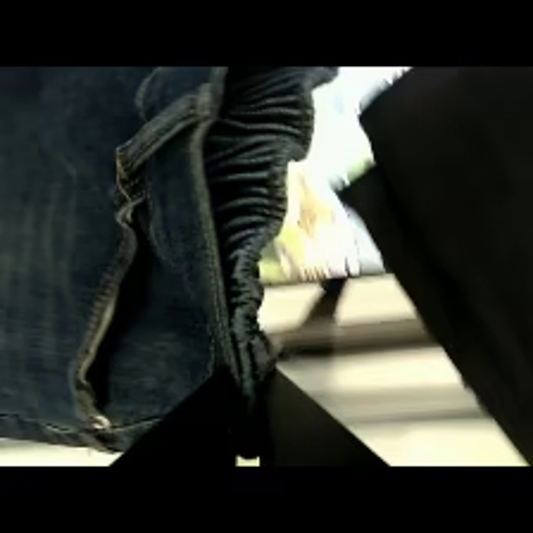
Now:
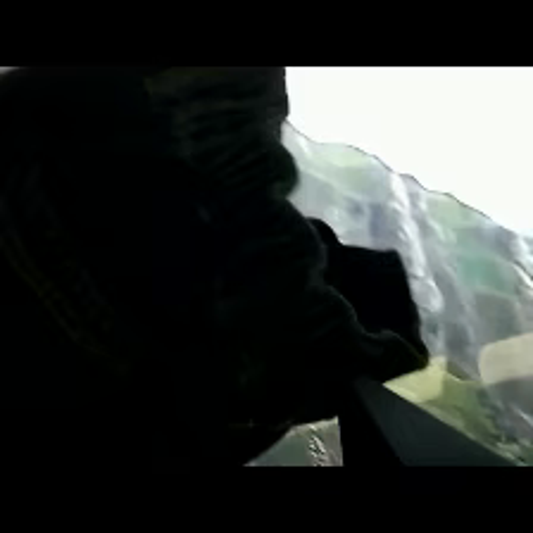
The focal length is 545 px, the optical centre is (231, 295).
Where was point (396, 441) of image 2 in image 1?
on the gripper
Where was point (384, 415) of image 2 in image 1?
on the gripper
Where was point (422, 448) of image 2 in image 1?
on the gripper
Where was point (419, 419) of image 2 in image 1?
on the gripper
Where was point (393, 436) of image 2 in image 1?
on the gripper
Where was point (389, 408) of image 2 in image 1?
on the gripper
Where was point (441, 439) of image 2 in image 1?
on the gripper
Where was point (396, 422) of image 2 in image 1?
on the gripper
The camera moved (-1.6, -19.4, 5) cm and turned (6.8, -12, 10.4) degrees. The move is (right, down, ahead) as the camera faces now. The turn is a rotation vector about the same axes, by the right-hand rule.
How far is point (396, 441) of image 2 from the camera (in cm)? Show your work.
Match in image 1: it moves with the camera, so can't triangulate
Estimated depth ≈ 10.9 cm
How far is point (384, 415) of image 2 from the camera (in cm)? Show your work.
Match in image 1: it moves with the camera, so can't triangulate
Estimated depth ≈ 11.8 cm
